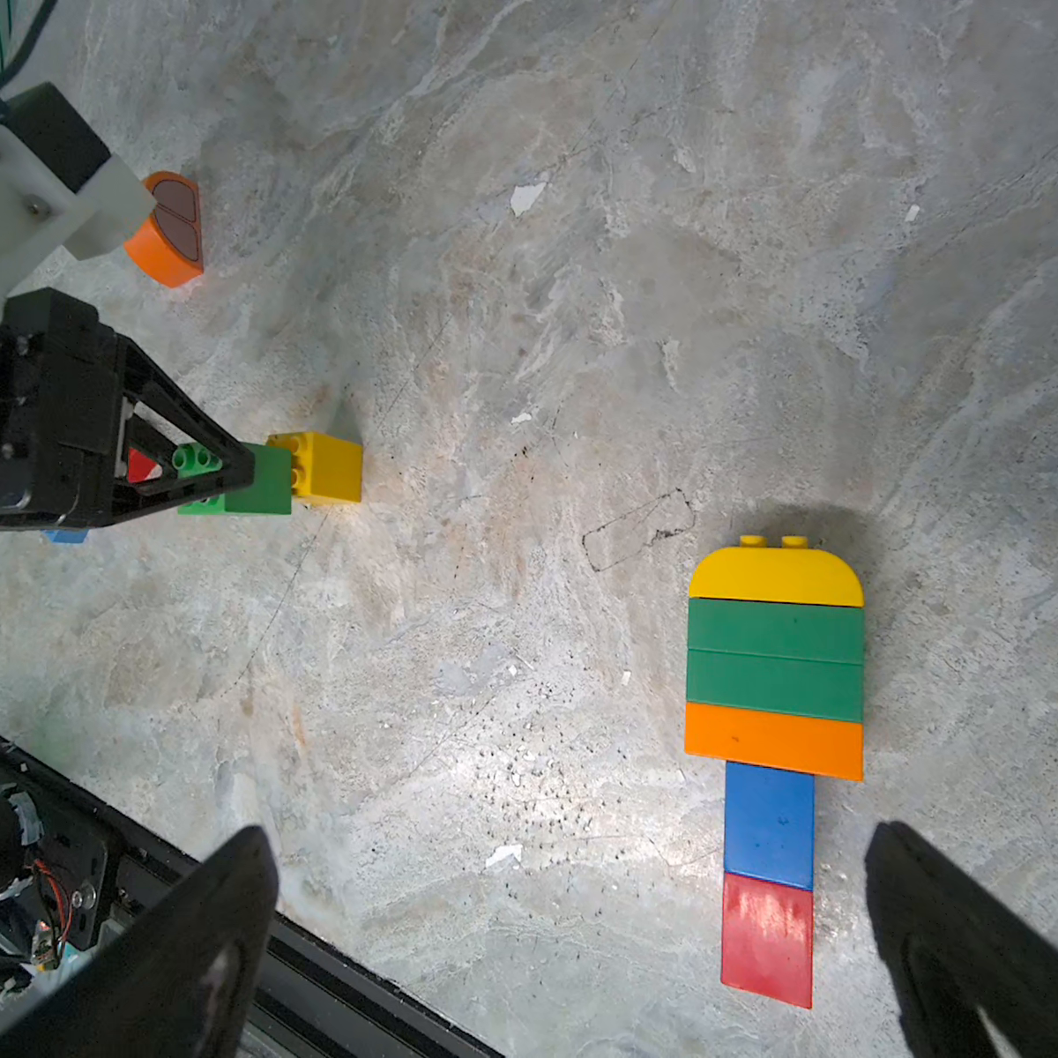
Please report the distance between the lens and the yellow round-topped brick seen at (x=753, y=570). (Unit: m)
0.233 meters
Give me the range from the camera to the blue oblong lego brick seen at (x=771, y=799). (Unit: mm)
224 millimeters
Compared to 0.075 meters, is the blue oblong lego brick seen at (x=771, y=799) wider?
No
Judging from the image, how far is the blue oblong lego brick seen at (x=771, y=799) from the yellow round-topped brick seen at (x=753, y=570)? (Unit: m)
0.080 meters
